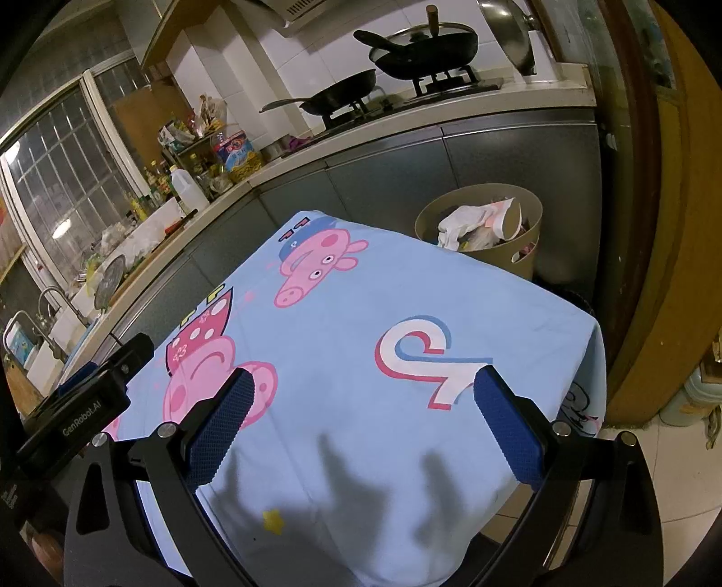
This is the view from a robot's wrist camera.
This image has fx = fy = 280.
what is distance of the cloth at (361, 316) to the camera
I need it in centimetres. Digits only.
31.3

What's the distance to the tan round bin at (527, 217) from the camera position? I need it in centimetres. Digits only.
39.8

Which one is closer up, the point at (439, 528) or the point at (213, 118)?
point at (439, 528)

